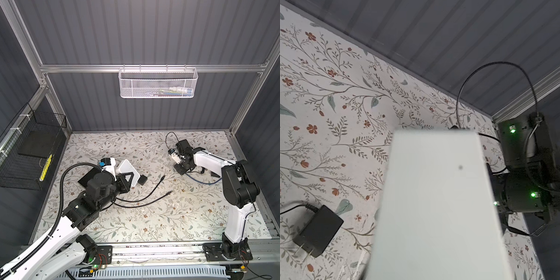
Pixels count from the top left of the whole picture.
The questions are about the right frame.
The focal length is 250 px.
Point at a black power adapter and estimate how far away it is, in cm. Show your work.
Pixel: (318, 230)
Edge pixels: (307, 222), (331, 241)
Apparent size = √((331 - 307)² + (241 - 222)²) = 31 px
Actual size ≈ 3.6 cm
Depth = focal length · actual size / apparent size = 250 · 3.6 / 31 = 29.0 cm
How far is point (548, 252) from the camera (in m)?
0.755
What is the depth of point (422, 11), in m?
0.557
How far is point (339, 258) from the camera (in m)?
0.336
